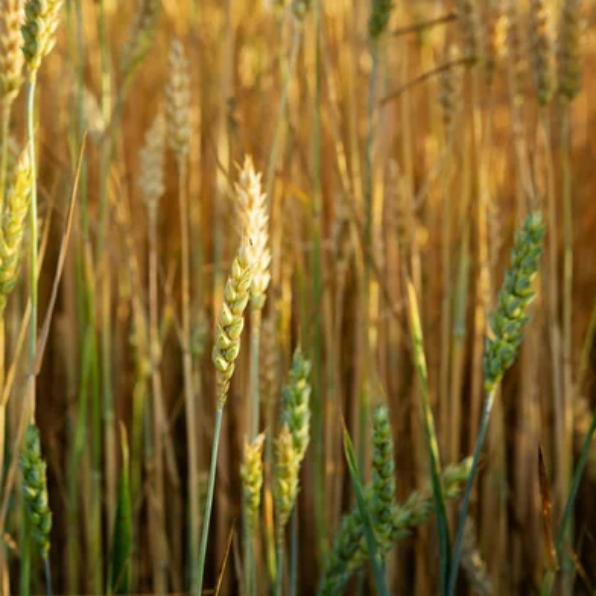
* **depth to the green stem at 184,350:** 77.0 cm.
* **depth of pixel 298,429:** 64.2 cm.
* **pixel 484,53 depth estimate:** 82.4 cm.
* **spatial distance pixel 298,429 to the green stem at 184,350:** 14.4 cm.
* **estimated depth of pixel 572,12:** 80.9 cm.
